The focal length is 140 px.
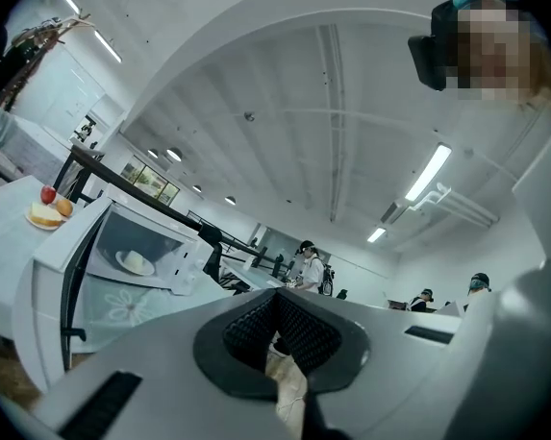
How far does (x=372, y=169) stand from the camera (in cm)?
277.7

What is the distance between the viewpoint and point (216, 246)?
157.8 centimetres

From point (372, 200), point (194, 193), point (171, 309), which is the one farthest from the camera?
point (194, 193)

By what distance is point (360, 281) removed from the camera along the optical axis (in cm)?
478.6

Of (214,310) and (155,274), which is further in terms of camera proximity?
(155,274)

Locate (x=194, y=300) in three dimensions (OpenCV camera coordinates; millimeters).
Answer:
(-362, 364, 555)

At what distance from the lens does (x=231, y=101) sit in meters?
2.71

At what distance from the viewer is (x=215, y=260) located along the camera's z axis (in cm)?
152.2

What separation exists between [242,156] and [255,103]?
1958 millimetres

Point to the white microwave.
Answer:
(107, 256)

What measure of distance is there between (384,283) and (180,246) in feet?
21.25

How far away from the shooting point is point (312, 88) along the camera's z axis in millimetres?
1919

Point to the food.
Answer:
(136, 260)

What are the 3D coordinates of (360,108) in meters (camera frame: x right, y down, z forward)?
(1.352, -1.778, 1.795)

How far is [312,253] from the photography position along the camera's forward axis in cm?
202.1

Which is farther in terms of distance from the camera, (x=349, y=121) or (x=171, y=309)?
(x=349, y=121)

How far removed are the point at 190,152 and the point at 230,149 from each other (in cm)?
178.2

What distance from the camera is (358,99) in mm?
1652

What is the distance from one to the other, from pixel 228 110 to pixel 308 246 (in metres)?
3.57
